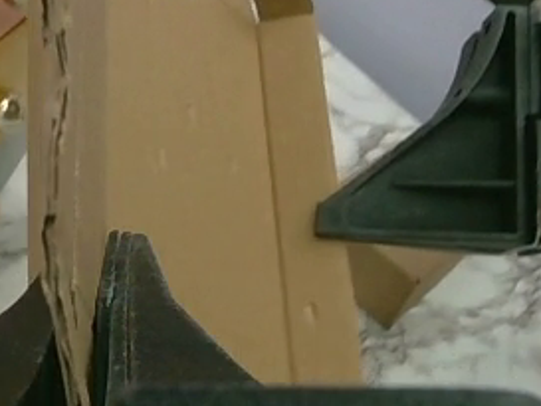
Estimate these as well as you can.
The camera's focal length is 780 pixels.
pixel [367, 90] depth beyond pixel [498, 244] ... 48.7 centimetres
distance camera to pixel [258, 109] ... 33.6 centimetres
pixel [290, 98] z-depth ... 34.4 centimetres
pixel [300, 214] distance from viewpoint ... 33.0 centimetres
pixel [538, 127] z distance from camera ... 32.5 centimetres
